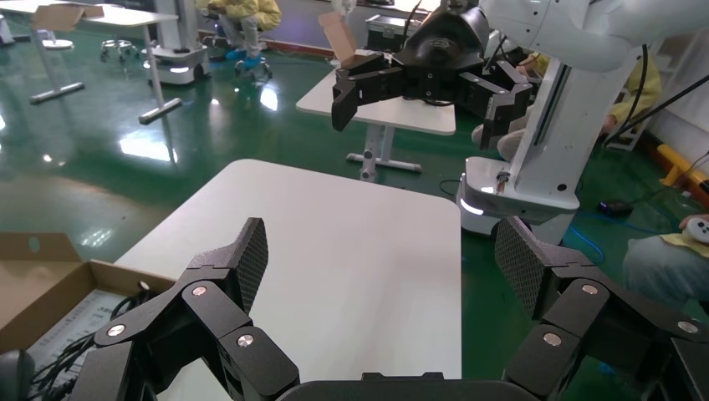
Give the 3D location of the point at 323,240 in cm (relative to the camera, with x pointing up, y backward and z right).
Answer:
(-7.1, -73.2, -6.3)

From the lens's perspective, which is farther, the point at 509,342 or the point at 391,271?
the point at 509,342

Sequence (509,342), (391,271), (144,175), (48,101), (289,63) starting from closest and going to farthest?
(391,271) → (509,342) → (144,175) → (48,101) → (289,63)

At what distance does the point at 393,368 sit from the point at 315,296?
0.572ft

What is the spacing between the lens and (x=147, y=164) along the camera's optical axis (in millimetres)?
2394

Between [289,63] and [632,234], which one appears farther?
[289,63]

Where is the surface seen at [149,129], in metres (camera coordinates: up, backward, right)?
(0.589, -2.831, -1.615)

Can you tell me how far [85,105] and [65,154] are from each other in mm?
950

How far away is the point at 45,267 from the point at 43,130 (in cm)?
289.7

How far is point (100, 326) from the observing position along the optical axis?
0.521m

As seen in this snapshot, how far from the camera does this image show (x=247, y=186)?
0.872 meters

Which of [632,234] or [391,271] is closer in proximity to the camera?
[391,271]

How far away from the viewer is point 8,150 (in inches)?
94.26

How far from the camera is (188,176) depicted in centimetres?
232.1

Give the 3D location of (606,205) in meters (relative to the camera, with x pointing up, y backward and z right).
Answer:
(-0.001, -2.480, 1.725)

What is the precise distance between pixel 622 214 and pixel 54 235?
2999 mm

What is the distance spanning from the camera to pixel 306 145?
281.2 cm

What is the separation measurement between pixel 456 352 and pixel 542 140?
1396 mm

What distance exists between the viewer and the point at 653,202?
8.820 ft

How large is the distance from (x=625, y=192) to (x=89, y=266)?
11.027ft

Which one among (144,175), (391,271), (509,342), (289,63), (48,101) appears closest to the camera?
(391,271)

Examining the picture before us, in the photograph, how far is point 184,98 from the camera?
11.378ft

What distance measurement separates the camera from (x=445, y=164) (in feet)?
9.194
